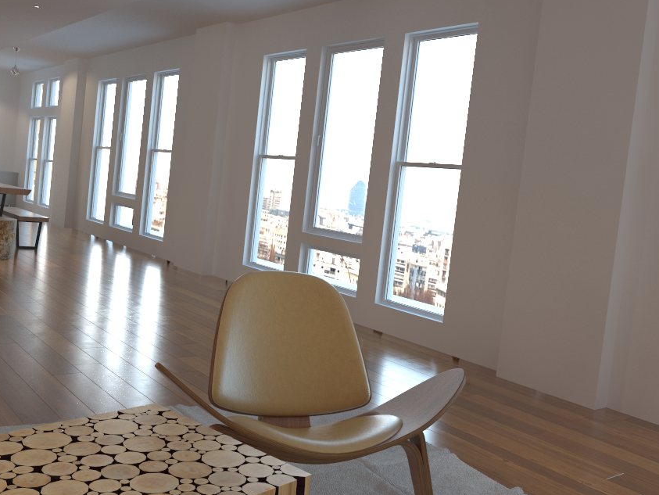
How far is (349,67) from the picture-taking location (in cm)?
600

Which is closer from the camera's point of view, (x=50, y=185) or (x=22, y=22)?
(x=22, y=22)

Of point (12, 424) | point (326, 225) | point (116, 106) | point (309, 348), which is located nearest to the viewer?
point (309, 348)

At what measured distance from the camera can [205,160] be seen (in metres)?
7.57

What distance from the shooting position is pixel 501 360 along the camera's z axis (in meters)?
4.35

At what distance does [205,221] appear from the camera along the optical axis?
753 cm

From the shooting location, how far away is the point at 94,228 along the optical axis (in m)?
10.5

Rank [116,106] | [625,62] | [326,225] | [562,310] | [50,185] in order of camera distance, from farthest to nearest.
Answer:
[50,185]
[116,106]
[326,225]
[562,310]
[625,62]

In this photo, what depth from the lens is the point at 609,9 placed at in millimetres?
3837

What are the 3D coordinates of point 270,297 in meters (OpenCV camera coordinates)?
(-0.21, 0.18, 2.49)

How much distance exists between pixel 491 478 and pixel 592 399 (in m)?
1.40

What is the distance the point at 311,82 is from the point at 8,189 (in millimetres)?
3620

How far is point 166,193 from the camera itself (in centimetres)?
879

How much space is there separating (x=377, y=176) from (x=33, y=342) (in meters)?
2.78

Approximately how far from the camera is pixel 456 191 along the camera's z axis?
496 cm

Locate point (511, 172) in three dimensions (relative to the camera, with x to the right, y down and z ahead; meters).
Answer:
(1.19, -0.49, 4.49)

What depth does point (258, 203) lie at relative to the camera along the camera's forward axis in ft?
23.2

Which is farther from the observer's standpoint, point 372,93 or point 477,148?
point 372,93

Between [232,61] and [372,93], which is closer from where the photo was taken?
[372,93]

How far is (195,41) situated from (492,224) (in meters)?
4.72

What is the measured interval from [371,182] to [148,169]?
4524mm

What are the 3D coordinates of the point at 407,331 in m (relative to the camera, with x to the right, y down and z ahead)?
(0.59, 0.63, 5.20)

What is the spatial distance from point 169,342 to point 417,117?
2.53 meters
